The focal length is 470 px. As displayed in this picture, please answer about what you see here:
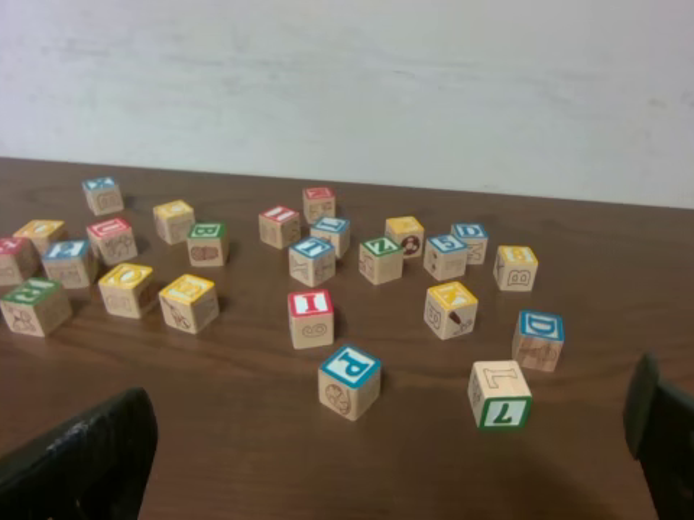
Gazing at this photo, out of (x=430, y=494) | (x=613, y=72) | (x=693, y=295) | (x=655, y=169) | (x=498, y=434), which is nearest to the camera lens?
(x=430, y=494)

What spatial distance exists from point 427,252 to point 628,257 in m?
0.227

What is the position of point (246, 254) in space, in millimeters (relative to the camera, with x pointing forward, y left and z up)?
(465, 96, 5)

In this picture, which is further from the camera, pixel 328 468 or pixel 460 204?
pixel 460 204

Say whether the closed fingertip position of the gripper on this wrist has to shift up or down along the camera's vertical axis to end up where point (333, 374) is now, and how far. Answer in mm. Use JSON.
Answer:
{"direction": "down", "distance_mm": 36}

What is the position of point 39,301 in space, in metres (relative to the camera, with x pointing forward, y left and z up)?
(0.353, 0.218, -0.029)

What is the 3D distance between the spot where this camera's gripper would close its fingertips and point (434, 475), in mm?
197

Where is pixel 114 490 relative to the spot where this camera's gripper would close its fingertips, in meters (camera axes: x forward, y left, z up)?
(-0.011, 0.048, -0.005)

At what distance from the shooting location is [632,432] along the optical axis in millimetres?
91

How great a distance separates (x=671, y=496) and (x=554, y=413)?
24.2cm

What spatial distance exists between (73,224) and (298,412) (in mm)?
355

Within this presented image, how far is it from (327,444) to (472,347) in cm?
13.6

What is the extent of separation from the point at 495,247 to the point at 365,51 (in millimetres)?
270

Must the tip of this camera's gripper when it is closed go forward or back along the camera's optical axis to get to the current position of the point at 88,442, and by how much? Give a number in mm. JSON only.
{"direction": "back", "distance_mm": 17}

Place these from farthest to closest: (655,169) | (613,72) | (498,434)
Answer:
(655,169) > (613,72) > (498,434)

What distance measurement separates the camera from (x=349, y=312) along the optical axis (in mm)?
391

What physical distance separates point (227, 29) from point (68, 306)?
35.2 centimetres

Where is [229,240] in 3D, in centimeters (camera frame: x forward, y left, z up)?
(49.0, 11.8, 2.0)

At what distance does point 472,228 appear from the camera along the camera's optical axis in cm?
45.3

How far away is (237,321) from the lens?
382 millimetres

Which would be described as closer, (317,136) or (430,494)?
(430,494)

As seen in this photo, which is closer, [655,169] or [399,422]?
[399,422]

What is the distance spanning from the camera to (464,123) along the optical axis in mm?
563

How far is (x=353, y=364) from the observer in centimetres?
29.7

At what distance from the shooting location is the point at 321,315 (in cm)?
34.2

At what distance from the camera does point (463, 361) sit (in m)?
0.343

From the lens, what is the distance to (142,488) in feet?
0.300
